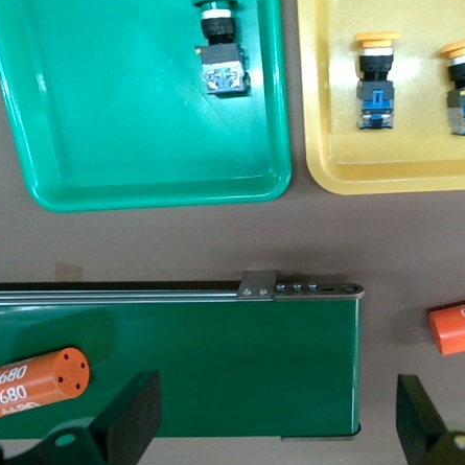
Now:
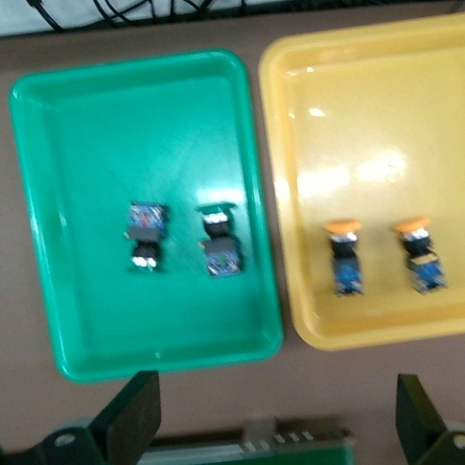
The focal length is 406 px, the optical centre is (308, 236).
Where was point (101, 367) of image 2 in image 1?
[80, 195]
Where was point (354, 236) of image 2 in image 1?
[390, 51]
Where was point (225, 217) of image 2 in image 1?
[228, 14]
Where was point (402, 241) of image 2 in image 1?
[449, 69]
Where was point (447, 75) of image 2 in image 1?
out of view
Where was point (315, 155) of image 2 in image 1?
out of view
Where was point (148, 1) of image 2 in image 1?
out of view
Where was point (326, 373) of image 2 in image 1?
[337, 225]
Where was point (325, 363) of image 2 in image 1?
[337, 213]
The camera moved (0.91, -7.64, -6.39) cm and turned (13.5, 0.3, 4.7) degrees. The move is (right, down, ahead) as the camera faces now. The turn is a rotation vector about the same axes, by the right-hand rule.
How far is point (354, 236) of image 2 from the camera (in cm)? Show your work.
Match in image 1: (390, 51)
Lens distortion: small
Without the rotation = (390, 51) rotated by (-13.5, -0.3, -4.7) degrees = (371, 152)
Parallax in y = 152 - 236 = -84 px
Pixels from centre = 152 - 236 = -84 px
Depth = (focal length · move down - pixels from centre · move ahead) / parallax = (406 · (-7.64) - (-84) · (-6.39)) / (-84) = (-3101.84 - 536.76) / (-84) = -3638.6 / (-84) = 43.3 cm
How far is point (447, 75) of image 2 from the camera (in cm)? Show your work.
Match in image 1: out of view, so can't triangulate
Estimated depth ≈ 44.5 cm
